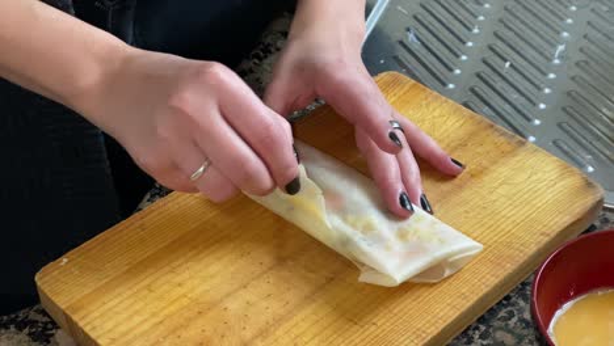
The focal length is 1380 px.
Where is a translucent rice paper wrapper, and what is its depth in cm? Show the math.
Pixel: (368, 226)
Edge pixels: (249, 197), (457, 270)
Size in the image = √((457 − 249)² + (270 − 197)²) = 220 px
Actual size ≈ 14.0 cm
Depth = focal length × actual size ÷ size in the image = 1380 × 14.0 ÷ 220 = 87.8 cm
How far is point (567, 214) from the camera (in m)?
0.911
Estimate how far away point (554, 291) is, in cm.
79.3
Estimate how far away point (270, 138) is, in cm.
83.0
